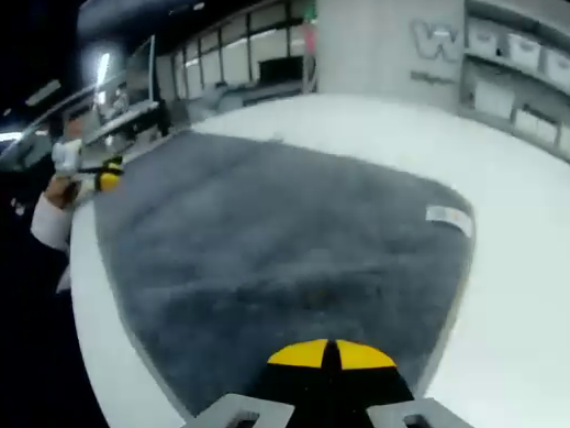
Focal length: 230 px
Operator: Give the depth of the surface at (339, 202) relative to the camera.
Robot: 8.9 inches
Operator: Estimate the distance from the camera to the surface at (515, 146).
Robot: 16.5 inches
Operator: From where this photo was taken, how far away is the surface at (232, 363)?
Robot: 4.4 inches
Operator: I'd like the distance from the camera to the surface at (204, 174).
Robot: 13.0 inches
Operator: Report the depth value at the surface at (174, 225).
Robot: 9.2 inches
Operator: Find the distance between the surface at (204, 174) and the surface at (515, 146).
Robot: 32.2 inches
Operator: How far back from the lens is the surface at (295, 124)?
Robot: 20.9 inches
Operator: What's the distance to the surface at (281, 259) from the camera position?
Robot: 6.8 inches
